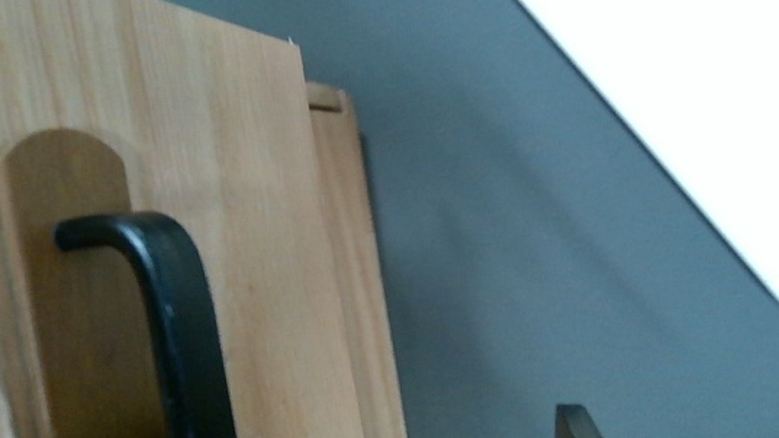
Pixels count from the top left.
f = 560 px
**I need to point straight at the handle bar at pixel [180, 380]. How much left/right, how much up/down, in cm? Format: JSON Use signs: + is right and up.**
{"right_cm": -3.8, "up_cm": 2.7}

